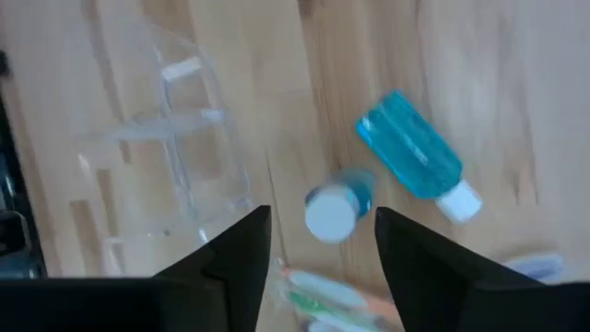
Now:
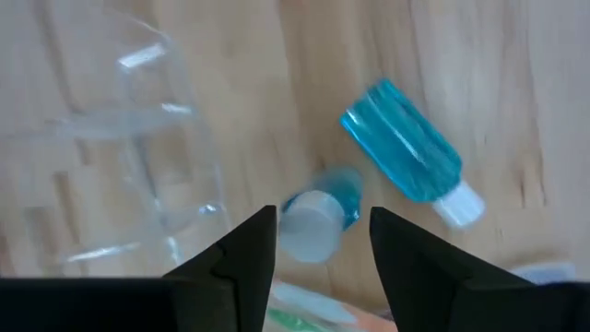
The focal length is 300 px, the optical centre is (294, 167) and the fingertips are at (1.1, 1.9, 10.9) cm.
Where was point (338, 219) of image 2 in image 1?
[353, 209]
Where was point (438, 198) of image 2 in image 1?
[440, 195]
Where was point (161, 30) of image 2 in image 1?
[198, 44]
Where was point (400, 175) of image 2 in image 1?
[407, 175]
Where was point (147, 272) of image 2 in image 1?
[165, 262]
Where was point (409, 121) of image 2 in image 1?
[416, 128]
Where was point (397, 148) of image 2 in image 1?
[405, 152]
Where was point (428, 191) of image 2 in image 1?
[431, 189]
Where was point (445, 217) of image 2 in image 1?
[447, 212]
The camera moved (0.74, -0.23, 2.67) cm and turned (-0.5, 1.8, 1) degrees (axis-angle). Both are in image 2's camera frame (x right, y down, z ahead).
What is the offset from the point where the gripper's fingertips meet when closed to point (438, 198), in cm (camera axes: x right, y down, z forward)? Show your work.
Match in image 1: (440, 195)
Lens distortion: small
Corrected for the turn = (440, 195) rotated by (0.5, -1.8, -1) degrees = (429, 190)
Shift in x = 429 - 438 = -9 px, too small to triangulate
Depth by eye ~ 16.0 cm
Right of the camera = (x - centre x) * depth / focal length = (438 - 294) * 16.0 / 300 = 7.7 cm
Down from the camera = (y - centre y) * depth / focal length = (198 - 167) * 16.0 / 300 = 1.7 cm
Offset = (right, down, depth) - fingertips = (7.7, 1.7, 16.0) - (1.1, 1.9, 10.9) = (6.6, -0.2, 5.1) cm
Between the fingers? no
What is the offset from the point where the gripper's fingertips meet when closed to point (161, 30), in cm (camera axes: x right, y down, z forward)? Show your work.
Match in image 1: (198, 44)
Lens distortion: small
Corrected for the turn = (198, 44) rotated by (0.5, -1.8, -1) degrees = (185, 41)
Shift in x = 185 - 161 = 24 px
Pixels from centre = 185 - 294 = -109 px
Depth = (focal length * move right - pixels from centre * move ahead) / shift = (300 * 0.74 - (-109) * 2.67) / 24 = (222 - (-291.03)) / 24 = 513.03 / 24 = 21.4 cm
Right of the camera = (x - centre x) * depth / focal length = (161 - 294) * 21.4 / 300 = -9.5 cm
Down from the camera = (y - centre y) * depth / focal length = (30 - 167) * 21.4 / 300 = -9.8 cm
Offset = (right, down, depth) - fingertips = (-9.5, -9.8, 21.4) - (1.1, 1.9, 10.9) = (-10.6, -11.7, 10.5) cm
Between the fingers? no
